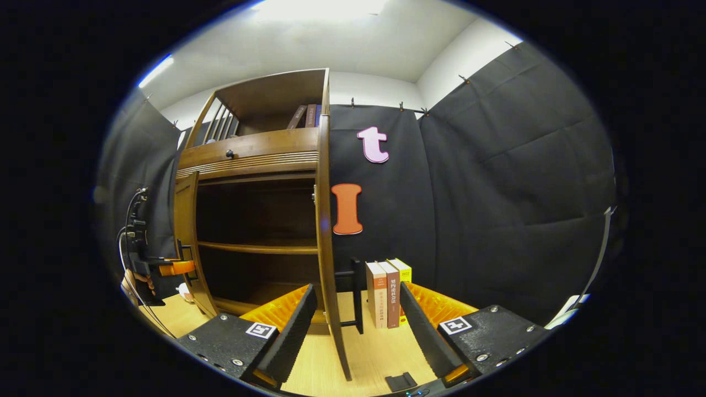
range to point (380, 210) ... 105 cm
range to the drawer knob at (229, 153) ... 42 cm
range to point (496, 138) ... 60 cm
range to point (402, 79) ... 199 cm
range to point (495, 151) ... 62 cm
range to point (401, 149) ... 113 cm
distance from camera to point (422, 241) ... 102 cm
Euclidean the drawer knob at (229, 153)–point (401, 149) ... 103 cm
